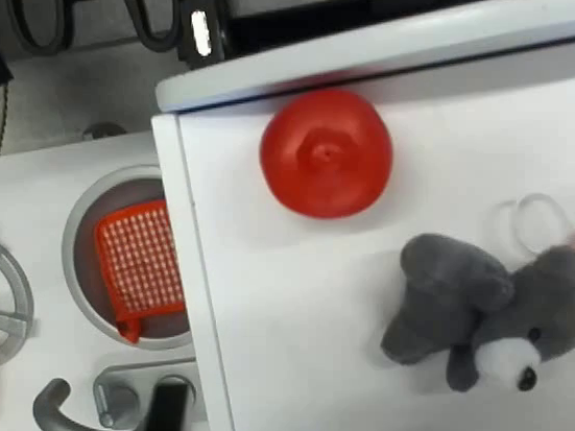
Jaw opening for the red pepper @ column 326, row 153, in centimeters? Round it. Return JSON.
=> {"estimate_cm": 4}
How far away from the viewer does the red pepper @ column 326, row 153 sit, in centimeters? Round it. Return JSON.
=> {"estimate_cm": 22}
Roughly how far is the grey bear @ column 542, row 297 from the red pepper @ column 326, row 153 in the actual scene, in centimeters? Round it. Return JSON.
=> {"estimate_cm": 8}
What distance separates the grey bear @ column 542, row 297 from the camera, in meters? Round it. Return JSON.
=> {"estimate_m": 0.23}
